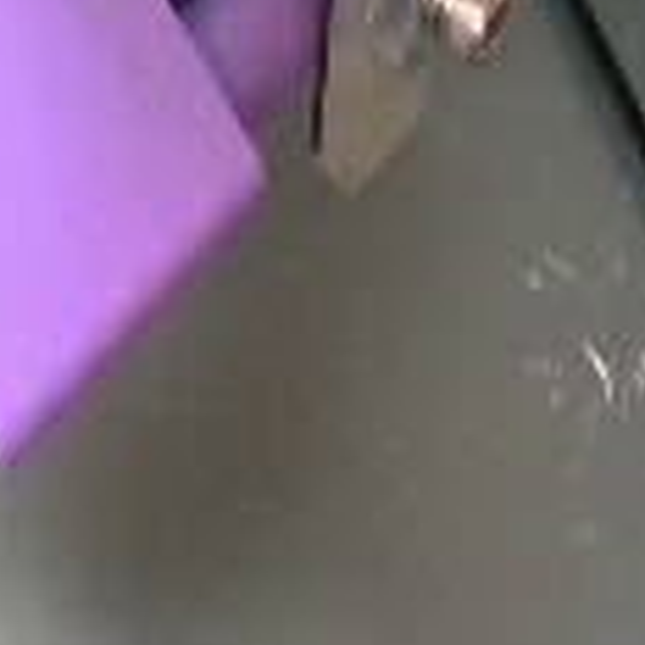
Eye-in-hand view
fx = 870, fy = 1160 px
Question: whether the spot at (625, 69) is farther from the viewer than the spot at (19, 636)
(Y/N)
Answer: Y

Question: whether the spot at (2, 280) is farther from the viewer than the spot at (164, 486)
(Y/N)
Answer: N

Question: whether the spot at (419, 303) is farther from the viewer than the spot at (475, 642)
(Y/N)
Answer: Y

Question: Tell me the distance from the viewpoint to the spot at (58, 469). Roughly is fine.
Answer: 216 mm

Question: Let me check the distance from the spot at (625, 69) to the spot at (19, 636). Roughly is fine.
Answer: 219 mm

